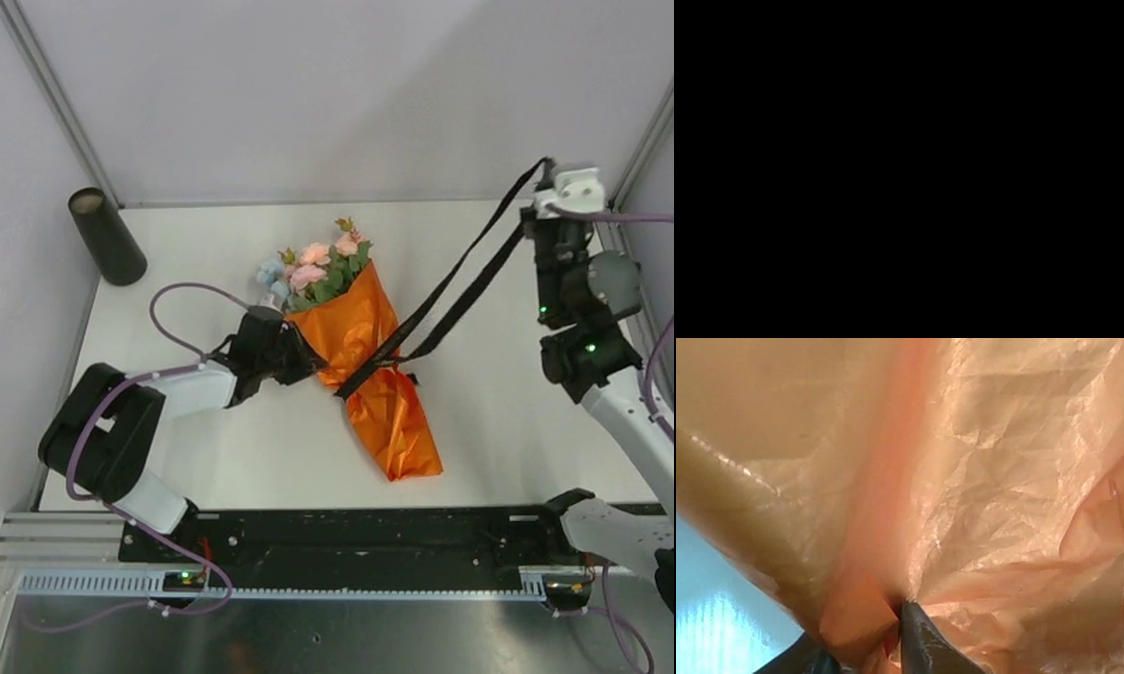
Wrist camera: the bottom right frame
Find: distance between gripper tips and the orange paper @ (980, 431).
I estimate 62 millimeters.
